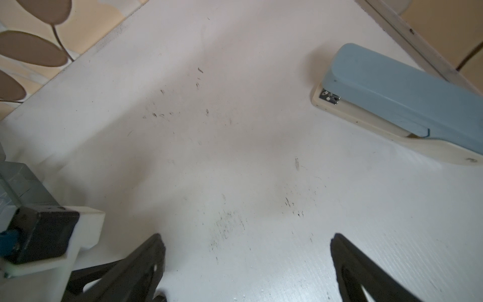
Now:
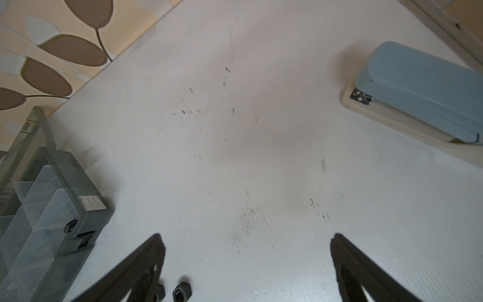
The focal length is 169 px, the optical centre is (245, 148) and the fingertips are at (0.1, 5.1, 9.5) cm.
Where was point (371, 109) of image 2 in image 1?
[339, 108]
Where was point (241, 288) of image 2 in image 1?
[220, 295]
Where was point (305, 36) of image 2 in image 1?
[276, 38]
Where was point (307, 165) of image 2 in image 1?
[282, 165]
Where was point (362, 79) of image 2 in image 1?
[327, 79]
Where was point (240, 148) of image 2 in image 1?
[215, 151]
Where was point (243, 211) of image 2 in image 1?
[220, 215]
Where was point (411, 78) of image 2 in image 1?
[370, 78]
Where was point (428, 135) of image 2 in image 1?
[388, 131]
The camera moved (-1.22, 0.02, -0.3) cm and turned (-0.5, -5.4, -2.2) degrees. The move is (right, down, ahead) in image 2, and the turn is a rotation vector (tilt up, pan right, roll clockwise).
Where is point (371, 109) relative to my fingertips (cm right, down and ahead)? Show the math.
Same point in image 1: (339, 108)
Lens distortion: small
With the camera's turn undone = (339, 108) rotated by (0.5, 5.4, 2.2) degrees = (363, 108)
Parallax in x = 363 - 371 = -8 px, too small to triangulate
Estimated depth: about 18.3 cm
Right of the camera: about 13.6 cm
Down from the camera: about -3.9 cm
Offset = (right, down, depth) - fingertips = (13.6, -3.9, 18.3) - (0.1, 5.1, 9.5) = (13.5, -9.0, 8.8) cm
Between the fingers? no
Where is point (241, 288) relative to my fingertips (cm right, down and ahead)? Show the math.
Same point in image 1: (220, 295)
Lens distortion: small
With the camera's turn undone = (220, 295) rotated by (0.5, 5.4, 2.2) degrees = (231, 290)
Parallax in x = 231 - 241 = -10 px
Pixels from centre = 231 - 245 = -14 px
Depth = (focal length * move right - pixels from centre * move ahead) / parallax = (169 * (-1.22) - (-14) * (-0.3)) / (-10) = (-206.18 - 4.2) / (-10) = -210.38 / (-10) = 21.0 cm
Right of the camera: about -0.5 cm
Down from the camera: about 16.3 cm
Offset = (right, down, depth) - fingertips = (-0.5, 16.3, 21.0) - (0.1, 5.1, 9.5) = (-0.6, 11.2, 11.5) cm
Between the fingers? no
